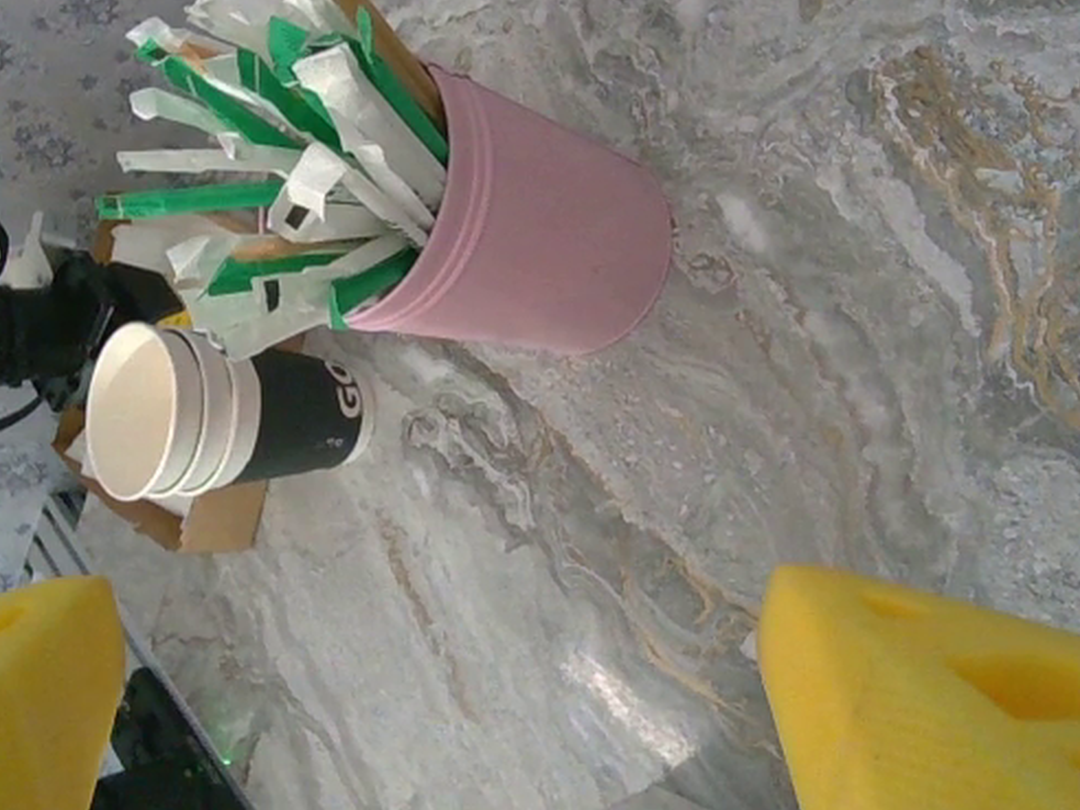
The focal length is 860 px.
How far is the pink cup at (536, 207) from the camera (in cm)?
34.9
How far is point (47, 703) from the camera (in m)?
0.08
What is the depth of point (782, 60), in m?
0.38
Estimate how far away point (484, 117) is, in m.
0.30
